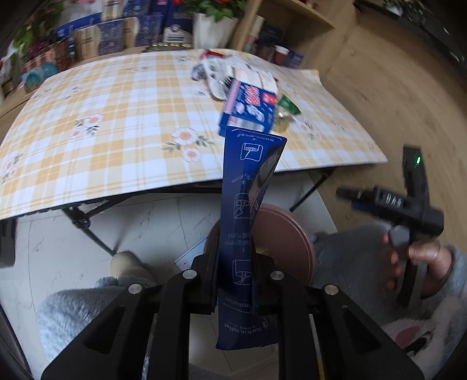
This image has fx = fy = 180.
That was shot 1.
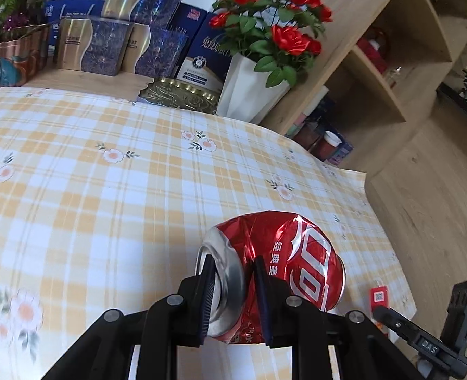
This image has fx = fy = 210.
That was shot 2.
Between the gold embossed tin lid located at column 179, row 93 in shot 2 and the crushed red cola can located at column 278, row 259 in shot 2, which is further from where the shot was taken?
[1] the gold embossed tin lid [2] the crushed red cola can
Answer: 1
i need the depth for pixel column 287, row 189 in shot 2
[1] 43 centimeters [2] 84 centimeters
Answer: 1
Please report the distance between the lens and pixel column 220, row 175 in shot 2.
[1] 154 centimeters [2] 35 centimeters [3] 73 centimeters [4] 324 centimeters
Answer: 2
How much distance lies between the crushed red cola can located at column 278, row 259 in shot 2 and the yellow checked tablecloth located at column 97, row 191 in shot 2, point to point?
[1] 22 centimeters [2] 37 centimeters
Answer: 1
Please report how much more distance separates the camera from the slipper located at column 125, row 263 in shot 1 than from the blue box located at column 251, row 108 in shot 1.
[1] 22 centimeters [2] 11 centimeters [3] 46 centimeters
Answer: 1
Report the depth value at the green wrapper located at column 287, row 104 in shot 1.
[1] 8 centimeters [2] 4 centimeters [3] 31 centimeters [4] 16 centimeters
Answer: 3
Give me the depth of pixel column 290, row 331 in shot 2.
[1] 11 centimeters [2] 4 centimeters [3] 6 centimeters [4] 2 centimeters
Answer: 3
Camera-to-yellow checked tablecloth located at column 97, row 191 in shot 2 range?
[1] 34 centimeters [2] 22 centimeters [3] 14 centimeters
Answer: 2
